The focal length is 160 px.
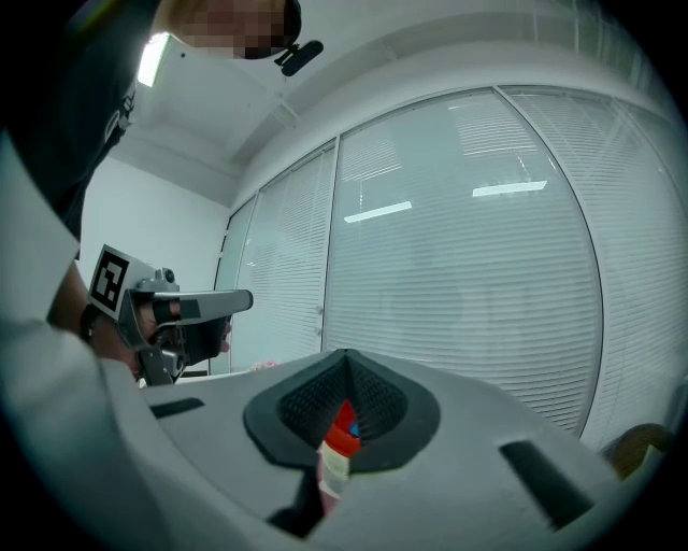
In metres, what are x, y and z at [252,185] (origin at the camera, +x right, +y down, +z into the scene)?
(-1.179, -1.088, 1.751)

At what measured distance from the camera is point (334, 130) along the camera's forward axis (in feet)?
3.37

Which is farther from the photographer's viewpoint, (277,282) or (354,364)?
(277,282)

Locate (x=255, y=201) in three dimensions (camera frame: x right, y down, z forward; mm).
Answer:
(-961, -746, 1529)

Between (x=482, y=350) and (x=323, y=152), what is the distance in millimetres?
1437

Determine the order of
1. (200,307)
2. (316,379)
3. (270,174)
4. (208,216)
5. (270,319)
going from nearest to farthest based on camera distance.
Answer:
(316,379) → (200,307) → (270,319) → (270,174) → (208,216)

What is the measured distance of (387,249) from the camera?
0.63m

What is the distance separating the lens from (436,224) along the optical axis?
1.754 feet

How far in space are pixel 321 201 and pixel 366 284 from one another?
1.897 feet

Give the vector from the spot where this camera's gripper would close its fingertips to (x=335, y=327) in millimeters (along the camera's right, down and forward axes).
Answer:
(-34, 193, 583)

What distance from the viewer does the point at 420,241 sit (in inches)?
21.96

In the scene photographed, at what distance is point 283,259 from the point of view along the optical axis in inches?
40.14

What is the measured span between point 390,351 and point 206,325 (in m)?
0.55

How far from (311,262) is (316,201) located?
0.38 metres

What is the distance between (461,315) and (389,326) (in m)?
0.25

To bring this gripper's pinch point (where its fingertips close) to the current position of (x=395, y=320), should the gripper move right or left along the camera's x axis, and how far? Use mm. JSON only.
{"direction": "right", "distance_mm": 186}

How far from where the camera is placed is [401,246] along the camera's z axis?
59.5 cm

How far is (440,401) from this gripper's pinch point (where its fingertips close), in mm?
74

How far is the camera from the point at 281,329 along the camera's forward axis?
906 mm

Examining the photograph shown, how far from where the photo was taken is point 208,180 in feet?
6.03

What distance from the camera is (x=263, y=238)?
4.085 ft

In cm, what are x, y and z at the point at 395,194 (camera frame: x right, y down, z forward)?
(21.6, -33.6, 65.0)

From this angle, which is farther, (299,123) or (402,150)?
(299,123)

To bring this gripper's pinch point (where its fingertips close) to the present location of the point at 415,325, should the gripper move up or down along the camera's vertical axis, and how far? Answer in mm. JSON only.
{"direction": "down", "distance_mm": 131}

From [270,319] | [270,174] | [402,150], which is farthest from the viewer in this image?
[270,174]

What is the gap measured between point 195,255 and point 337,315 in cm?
231.1
